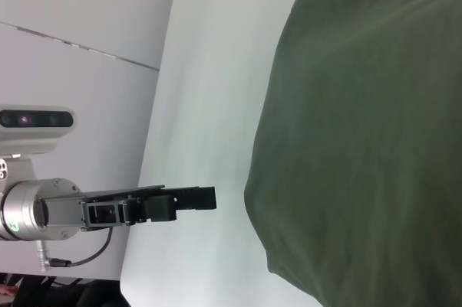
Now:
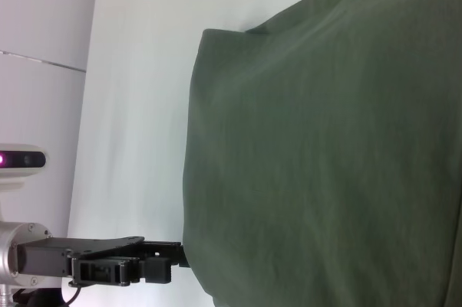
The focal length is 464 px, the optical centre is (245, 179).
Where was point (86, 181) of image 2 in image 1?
[151, 176]
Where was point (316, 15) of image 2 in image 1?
[421, 8]
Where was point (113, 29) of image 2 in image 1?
[188, 27]
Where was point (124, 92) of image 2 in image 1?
[196, 89]
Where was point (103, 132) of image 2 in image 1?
[171, 129]
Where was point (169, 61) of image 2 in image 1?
[246, 59]
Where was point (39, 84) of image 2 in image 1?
[113, 80]
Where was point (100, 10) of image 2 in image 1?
[177, 8]
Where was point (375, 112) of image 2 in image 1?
out of view
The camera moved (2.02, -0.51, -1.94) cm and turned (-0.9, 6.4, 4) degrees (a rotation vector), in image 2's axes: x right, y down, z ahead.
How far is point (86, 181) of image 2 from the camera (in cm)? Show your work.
In image 1: (151, 176)
Lens distortion: small
Without the rotation = (151, 176) rotated by (0.9, -6.4, -4) degrees = (95, 177)
Parallax in x = 95 - 86 = 9 px, too small to triangulate
Estimated depth ~ 75.6 cm
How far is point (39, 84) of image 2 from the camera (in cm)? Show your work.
In image 1: (113, 80)
Lens distortion: small
Without the rotation = (113, 80) rotated by (0.9, -6.4, -4) degrees = (47, 80)
Parallax in x = 47 - 39 = 8 px, too small to triangulate
Estimated depth ~ 85.3 cm
